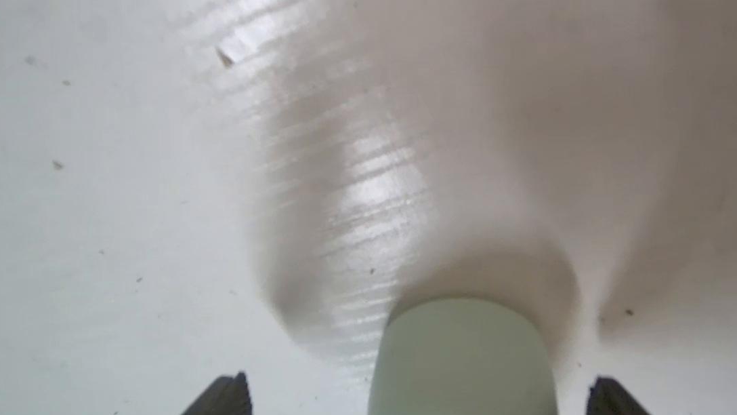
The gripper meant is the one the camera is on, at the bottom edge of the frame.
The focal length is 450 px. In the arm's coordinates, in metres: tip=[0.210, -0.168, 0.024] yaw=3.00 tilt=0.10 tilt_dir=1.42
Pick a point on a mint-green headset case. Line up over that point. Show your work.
Mint-green headset case: pixel (460, 414)
Where the gripper would land: (416, 401)
Offset right in the picture ≈ 0.009 m
Offset up in the picture ≈ 0.009 m, after correcting for the viewing angle (in raw pixels, the point is below the landing spot)
Picture right, in the arm's axes = (cos(yaw), sin(yaw)) = (cos(3.00), sin(3.00)) = (-0.990, 0.141)
Picture up, in the arm's axes = (-sin(yaw), cos(yaw)) = (-0.141, -0.990)
Move = offset right * picture right + offset up * picture up = 0.009 * (-0.990, 0.141) + 0.009 * (-0.141, -0.990) = (-0.010, -0.008) m
Target = tip + move = (0.210, -0.168) + (-0.010, -0.008) = (0.200, -0.176) m
Length of the move = sqrt((-0.010)^2 + (-0.008)^2) = 0.013 m
Already lined up (within 0.02 m)? 0.013 < 0.02, so yes
